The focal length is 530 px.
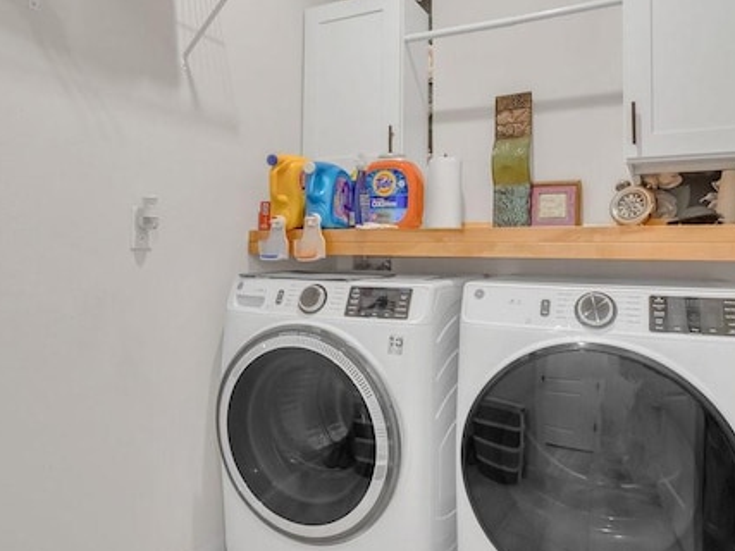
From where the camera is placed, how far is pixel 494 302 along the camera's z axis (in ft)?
4.83

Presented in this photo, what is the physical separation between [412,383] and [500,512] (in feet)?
1.28

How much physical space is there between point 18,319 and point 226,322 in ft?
2.09

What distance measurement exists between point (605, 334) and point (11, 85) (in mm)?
1524

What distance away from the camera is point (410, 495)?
151cm

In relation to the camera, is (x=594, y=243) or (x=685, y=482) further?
(x=594, y=243)

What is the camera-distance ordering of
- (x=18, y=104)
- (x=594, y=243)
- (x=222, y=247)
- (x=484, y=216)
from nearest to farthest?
(x=18, y=104), (x=594, y=243), (x=222, y=247), (x=484, y=216)

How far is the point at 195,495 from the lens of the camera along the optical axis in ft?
5.82

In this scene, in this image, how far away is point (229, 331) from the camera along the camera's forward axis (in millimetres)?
1734

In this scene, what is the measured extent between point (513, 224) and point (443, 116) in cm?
59

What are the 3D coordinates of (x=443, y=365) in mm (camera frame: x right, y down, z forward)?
(219, 261, 1590)

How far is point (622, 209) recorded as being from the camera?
1.78 meters

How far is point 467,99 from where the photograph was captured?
2204 millimetres

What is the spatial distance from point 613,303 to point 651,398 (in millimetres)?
230

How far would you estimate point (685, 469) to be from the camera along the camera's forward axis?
1.27 metres

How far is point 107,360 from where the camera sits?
57.4 inches

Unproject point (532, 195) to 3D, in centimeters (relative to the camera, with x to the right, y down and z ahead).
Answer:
(63, -31, 205)

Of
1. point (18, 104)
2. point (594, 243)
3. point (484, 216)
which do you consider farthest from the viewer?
point (484, 216)

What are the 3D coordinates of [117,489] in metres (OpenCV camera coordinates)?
(-0.70, 0.60, 1.51)

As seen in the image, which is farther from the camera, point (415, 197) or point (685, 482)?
point (415, 197)

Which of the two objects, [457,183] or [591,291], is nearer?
[591,291]

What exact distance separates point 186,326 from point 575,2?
1.84 m

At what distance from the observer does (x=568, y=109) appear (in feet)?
6.65
